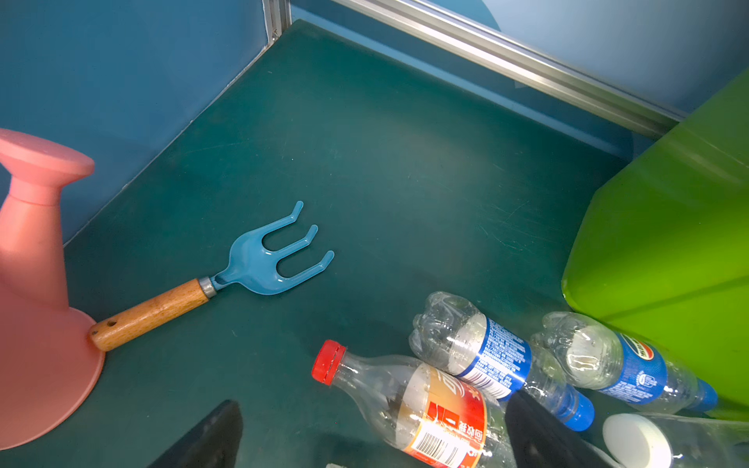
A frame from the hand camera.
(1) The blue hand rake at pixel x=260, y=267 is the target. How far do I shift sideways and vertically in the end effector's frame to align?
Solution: 10.2 cm left; 3.6 cm down
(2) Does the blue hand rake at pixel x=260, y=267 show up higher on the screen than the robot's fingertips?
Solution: Yes
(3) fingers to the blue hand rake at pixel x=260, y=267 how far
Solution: Roughly 19.2 cm
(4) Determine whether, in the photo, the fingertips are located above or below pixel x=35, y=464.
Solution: Above
